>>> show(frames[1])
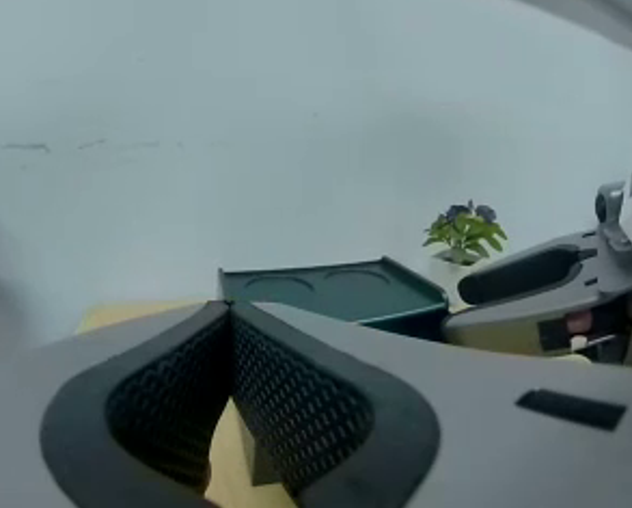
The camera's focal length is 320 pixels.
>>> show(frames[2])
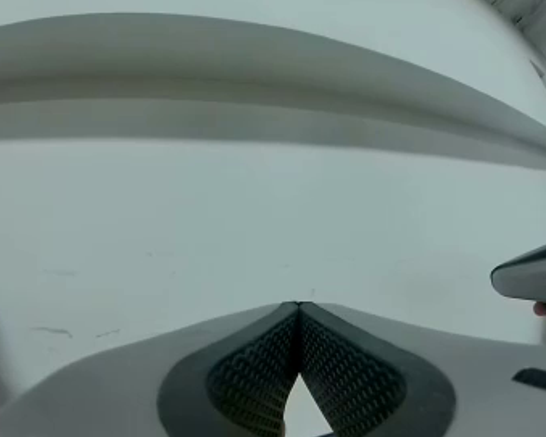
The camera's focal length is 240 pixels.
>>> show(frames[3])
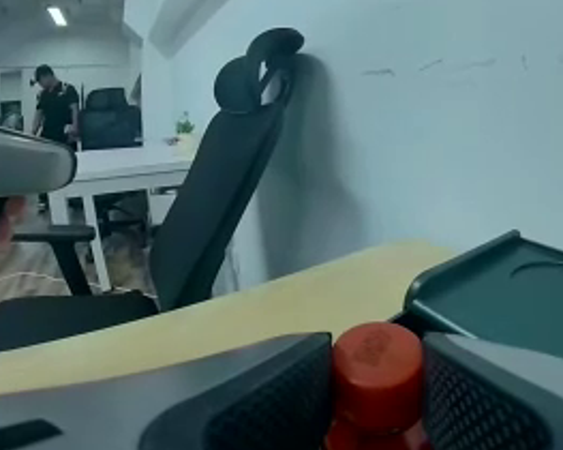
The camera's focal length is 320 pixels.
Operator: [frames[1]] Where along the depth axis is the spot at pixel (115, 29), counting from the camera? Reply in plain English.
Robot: In camera coordinates, the spot at pixel (115, 29) has a depth of 334 mm.
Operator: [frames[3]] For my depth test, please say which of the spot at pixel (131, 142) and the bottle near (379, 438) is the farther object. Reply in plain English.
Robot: Out of the spot at pixel (131, 142) and the bottle near (379, 438), the one further from the camera is the spot at pixel (131, 142).
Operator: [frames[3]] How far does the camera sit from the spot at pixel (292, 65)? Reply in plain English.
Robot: Seen from the camera, the spot at pixel (292, 65) lies at a depth of 659 mm.
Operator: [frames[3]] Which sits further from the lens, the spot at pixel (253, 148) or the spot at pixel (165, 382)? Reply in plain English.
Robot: Given the spot at pixel (165, 382) and the spot at pixel (253, 148), the farther one from the lens is the spot at pixel (253, 148).
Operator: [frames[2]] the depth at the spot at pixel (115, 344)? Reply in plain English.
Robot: The depth of the spot at pixel (115, 344) is 356 mm.
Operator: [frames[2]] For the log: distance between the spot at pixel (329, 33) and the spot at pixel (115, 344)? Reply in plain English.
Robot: distance from the spot at pixel (329, 33) to the spot at pixel (115, 344) is roughly 680 mm
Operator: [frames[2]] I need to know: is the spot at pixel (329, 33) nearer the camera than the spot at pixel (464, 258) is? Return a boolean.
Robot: true
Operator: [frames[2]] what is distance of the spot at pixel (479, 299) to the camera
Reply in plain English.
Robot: The spot at pixel (479, 299) has a depth from the camera of 553 mm.
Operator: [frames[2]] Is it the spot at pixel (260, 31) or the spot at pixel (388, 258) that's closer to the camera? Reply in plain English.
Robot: The nearer to the camera, of the spot at pixel (260, 31) and the spot at pixel (388, 258), is the spot at pixel (260, 31).
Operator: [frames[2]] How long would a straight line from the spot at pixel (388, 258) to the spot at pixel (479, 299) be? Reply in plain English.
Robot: From the spot at pixel (388, 258) to the spot at pixel (479, 299) it is 363 mm.
